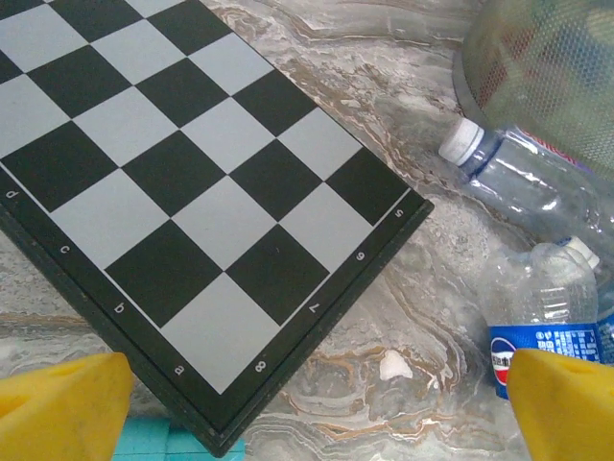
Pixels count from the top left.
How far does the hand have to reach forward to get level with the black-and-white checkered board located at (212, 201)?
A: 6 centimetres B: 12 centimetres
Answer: B
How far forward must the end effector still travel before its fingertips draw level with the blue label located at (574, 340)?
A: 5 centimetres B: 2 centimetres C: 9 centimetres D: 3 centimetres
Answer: C
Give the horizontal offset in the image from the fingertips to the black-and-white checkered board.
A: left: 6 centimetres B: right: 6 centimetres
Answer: A
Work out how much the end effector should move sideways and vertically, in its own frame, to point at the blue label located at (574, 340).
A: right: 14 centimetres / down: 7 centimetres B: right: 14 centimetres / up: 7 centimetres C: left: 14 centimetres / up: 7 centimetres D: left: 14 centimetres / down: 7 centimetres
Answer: A
